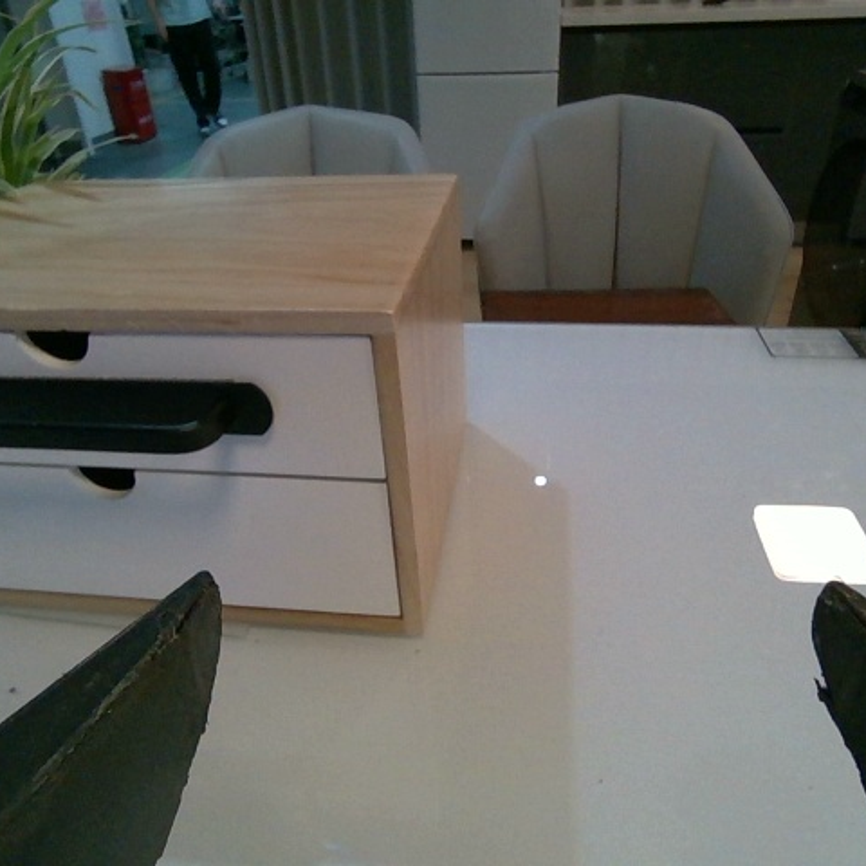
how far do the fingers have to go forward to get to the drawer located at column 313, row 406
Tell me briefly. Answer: 23.6 centimeters along the approach axis.
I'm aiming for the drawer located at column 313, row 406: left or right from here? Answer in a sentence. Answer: That's left.
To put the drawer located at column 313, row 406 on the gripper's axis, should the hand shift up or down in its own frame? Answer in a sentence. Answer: Shift down.
